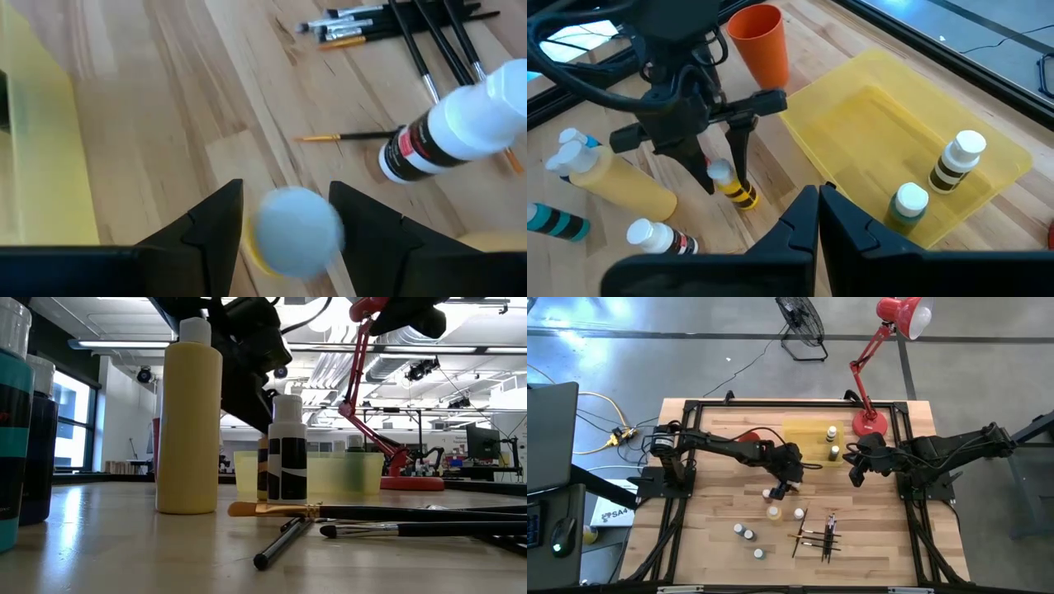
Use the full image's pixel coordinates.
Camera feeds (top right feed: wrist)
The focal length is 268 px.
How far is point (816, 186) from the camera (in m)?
0.38
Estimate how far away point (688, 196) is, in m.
0.40
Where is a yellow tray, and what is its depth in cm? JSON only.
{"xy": [873, 133], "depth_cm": 40.3}
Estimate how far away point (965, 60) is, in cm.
42.2
